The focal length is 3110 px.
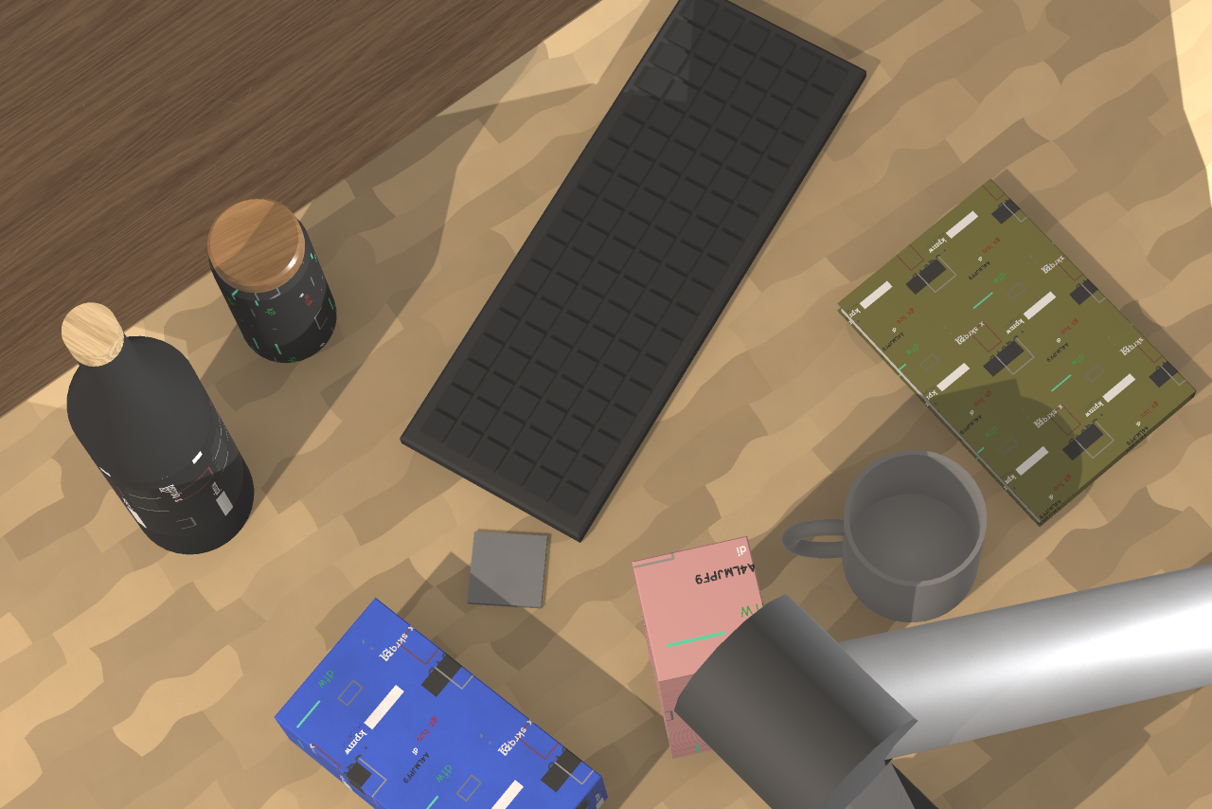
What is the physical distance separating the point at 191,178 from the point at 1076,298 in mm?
1078

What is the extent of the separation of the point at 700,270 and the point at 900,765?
334 mm

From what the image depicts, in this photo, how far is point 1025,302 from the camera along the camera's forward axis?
192.6 cm

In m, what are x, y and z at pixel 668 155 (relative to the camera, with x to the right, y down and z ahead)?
(0.039, -0.157, 1.967)

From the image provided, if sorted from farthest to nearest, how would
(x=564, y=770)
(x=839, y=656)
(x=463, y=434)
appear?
(x=463, y=434) > (x=564, y=770) > (x=839, y=656)

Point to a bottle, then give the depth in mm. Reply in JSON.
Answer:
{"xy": [154, 435], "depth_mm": 1731}

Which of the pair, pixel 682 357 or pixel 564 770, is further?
pixel 682 357

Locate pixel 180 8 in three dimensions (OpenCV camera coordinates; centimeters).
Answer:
(-38.7, -35.9, 282.1)

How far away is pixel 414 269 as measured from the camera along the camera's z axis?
1971 mm

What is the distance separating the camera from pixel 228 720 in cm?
188.3

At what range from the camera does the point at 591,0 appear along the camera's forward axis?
110.23 inches

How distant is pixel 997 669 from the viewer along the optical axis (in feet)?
4.223

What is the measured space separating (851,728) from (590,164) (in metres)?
0.788

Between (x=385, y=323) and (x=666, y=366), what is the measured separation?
182mm

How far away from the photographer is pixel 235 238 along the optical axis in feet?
6.027

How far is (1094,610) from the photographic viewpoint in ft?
4.319

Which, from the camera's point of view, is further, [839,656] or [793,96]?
[793,96]

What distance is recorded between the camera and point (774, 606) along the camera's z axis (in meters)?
1.267

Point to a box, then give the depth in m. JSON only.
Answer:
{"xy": [426, 728], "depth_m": 1.811}
